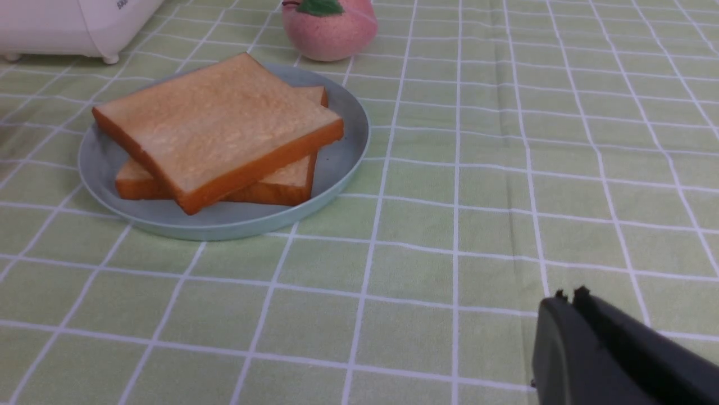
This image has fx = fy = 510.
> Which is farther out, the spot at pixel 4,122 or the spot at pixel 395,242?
The spot at pixel 4,122.
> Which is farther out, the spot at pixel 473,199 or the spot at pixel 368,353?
The spot at pixel 473,199.
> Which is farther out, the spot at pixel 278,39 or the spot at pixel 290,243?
The spot at pixel 278,39.
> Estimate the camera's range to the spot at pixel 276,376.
Roughly 0.231 metres.
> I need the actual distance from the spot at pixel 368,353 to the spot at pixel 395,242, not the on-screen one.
Roughly 0.073 metres.
